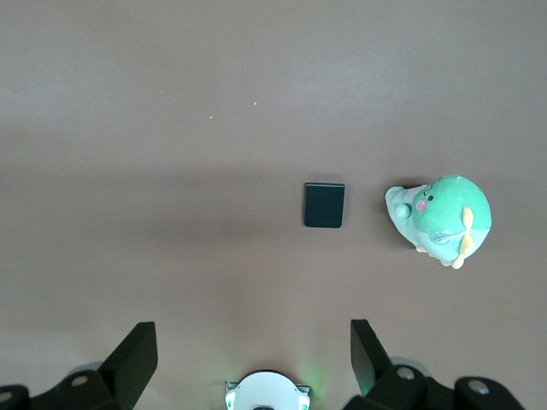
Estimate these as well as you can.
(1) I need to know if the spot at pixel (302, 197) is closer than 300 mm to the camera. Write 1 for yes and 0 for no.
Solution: 0
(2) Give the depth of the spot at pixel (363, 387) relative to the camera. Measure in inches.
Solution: About 5.1 in.
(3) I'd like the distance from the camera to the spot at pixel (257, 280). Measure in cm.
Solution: About 67.2 cm.
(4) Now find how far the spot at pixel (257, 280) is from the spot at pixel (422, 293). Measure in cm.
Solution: About 33.3 cm.
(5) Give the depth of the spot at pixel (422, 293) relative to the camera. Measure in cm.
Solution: About 66.1 cm.
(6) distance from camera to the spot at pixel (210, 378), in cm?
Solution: About 73.8 cm.
